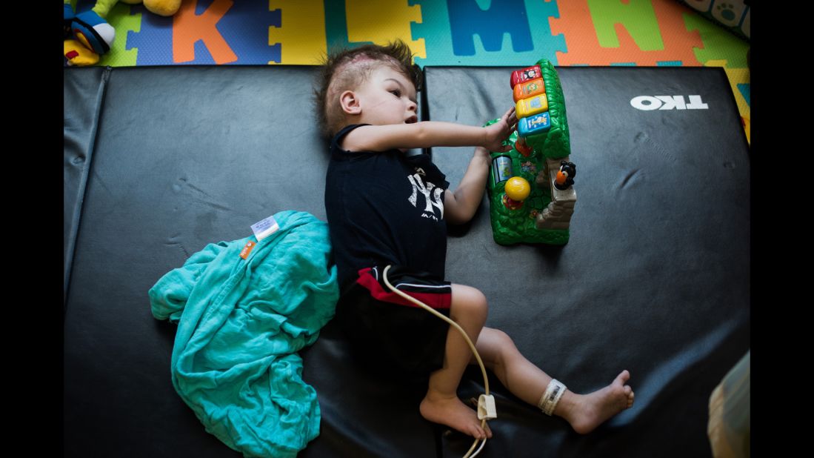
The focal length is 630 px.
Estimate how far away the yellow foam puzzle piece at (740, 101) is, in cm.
207.8
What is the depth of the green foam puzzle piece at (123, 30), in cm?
209.6
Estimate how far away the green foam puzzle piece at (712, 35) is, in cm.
214.8
